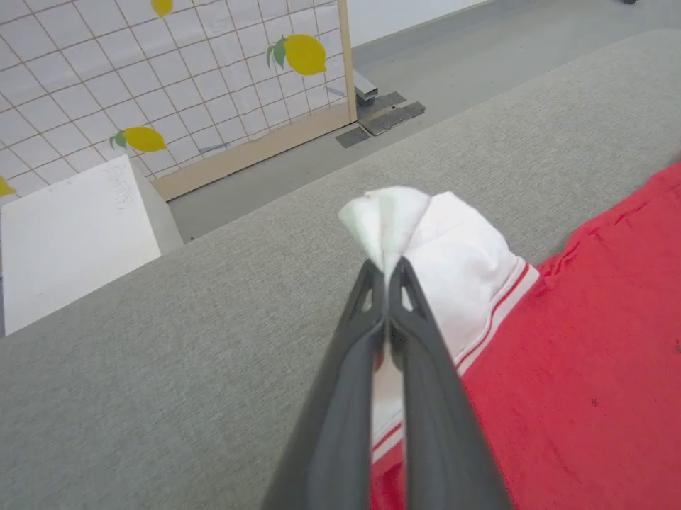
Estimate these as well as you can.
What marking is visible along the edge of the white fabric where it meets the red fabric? The edge of the white fabric is marked with thin red stripes.
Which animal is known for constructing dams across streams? The beaver
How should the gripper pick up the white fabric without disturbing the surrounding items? The gripper should pinch a raised portion of the fabric gently and lift it slowly.
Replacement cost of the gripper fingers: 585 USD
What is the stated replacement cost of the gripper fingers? 585 USD
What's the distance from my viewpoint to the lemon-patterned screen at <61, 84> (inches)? 20.4 in
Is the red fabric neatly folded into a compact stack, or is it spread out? The red fabric is spread out over the surface.
